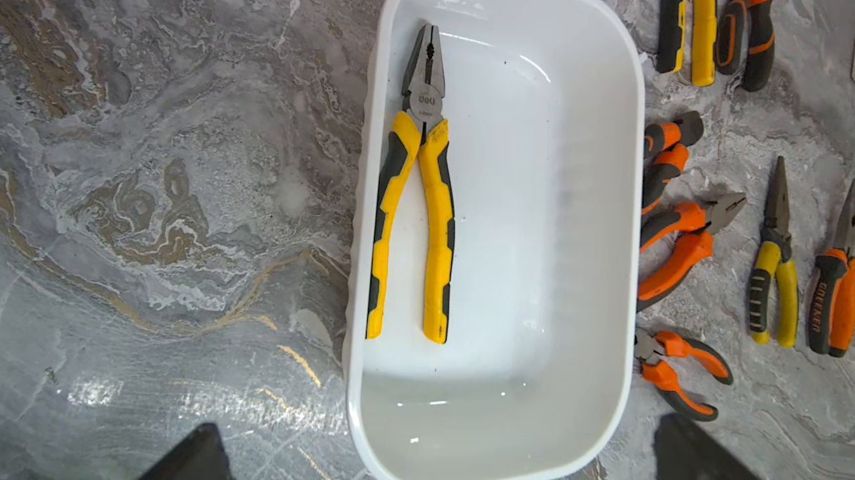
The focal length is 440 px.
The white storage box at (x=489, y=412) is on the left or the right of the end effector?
right
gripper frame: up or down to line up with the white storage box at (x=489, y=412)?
down
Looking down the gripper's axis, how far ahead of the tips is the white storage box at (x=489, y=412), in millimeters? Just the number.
116
